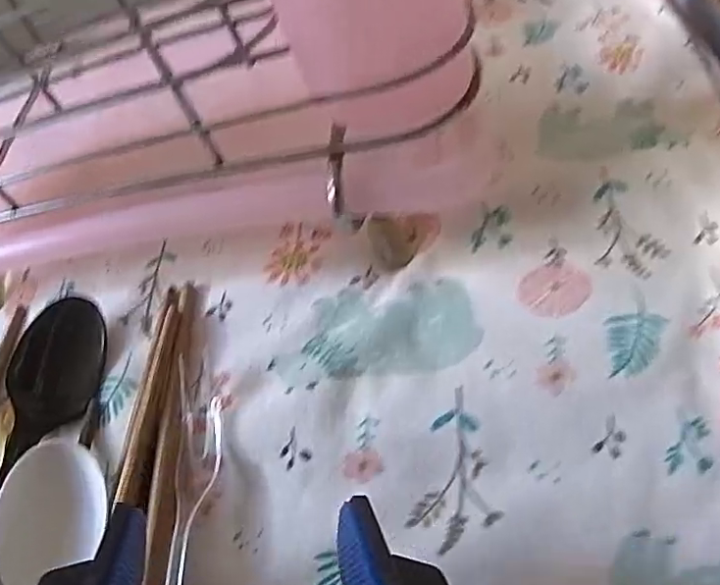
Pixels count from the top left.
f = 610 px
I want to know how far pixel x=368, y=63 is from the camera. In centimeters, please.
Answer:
roughly 16.3 centimeters
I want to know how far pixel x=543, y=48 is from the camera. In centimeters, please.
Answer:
roughly 25.4 centimeters
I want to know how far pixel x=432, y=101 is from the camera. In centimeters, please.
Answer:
roughly 17.5 centimeters
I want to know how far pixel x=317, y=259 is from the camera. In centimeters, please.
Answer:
roughly 21.7 centimeters
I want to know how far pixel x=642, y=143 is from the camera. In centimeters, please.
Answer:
roughly 20.6 centimeters
